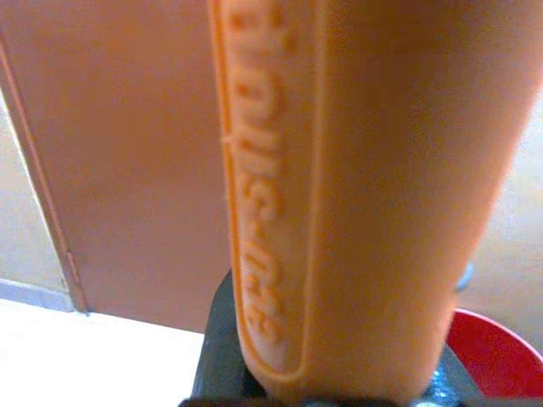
In this image, which is closer: the orange broom handle at <373, 187> or the point at <62, 295>? Use a full sentence.
Comparing the orange broom handle at <373, 187> with the point at <62, 295>, the nearer to the camera is the orange broom handle at <373, 187>.

Is it the point at <402, 91> or the point at <89, 257> that's closer to the camera? Use a full sentence.
Between the point at <89, 257> and the point at <402, 91>, the nearer to the camera turns out to be the point at <402, 91>.

Depth to the point at <361, 369>, please. Use a full sentence.
The distance between the lens and the point at <361, 369> is 6.0 centimeters.

